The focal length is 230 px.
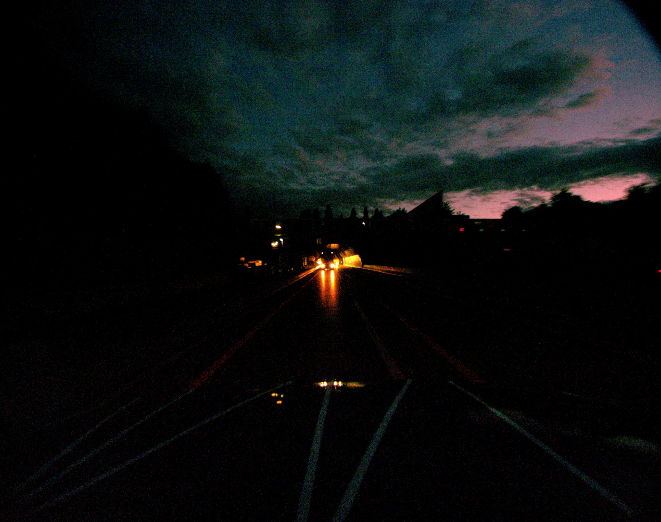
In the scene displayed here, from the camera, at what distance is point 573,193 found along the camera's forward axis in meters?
46.5

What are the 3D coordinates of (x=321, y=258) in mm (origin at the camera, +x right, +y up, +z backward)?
(-1926, 927, -45293)

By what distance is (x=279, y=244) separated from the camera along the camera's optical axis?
4497 cm

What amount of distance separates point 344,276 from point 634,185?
5350 centimetres

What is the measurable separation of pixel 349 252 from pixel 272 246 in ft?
85.8

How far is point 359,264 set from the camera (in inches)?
2048

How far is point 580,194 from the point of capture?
46940 mm

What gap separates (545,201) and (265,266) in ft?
191

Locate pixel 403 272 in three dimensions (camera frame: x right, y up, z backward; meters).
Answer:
(6.25, -0.79, -20.12)

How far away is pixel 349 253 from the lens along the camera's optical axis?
68.6 m

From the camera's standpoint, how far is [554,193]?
48.1 meters

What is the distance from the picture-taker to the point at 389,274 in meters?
24.8

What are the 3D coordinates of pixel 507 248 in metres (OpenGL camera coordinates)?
(11.46, 0.98, -15.13)

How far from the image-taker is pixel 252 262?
67.7 feet

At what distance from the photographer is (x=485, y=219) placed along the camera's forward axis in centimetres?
4001
